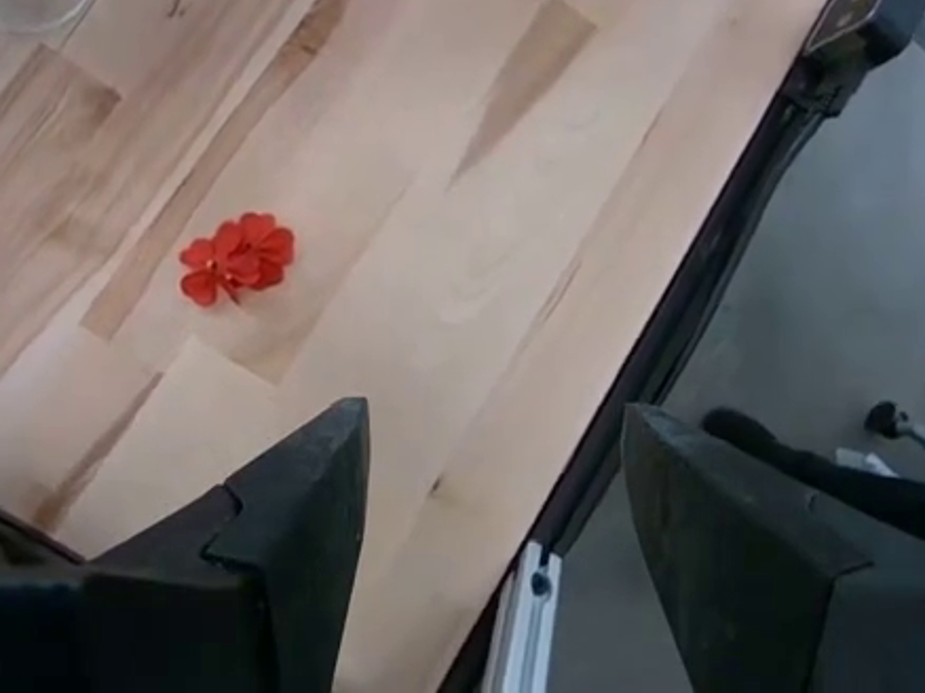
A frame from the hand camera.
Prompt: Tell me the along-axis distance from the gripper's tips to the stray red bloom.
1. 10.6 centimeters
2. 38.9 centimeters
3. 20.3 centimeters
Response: 3. 20.3 centimeters

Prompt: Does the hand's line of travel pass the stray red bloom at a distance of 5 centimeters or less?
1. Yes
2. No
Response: 2. No

